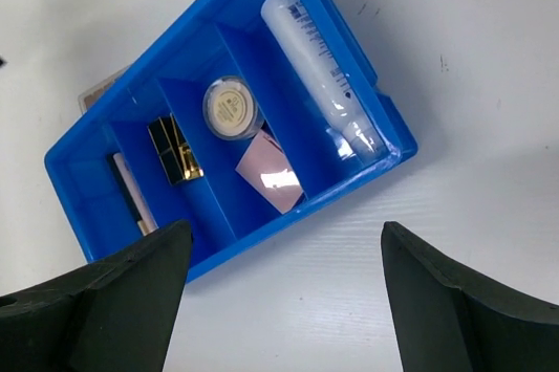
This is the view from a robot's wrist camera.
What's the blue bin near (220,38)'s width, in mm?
Best guess: 195 millimeters.
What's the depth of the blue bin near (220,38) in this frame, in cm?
The camera is 35.6 centimeters from the blue bin near (220,38).
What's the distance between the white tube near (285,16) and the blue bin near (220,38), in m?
Best guess: 0.061 meters.
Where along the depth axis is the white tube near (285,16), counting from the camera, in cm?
About 34.0 centimeters from the camera.
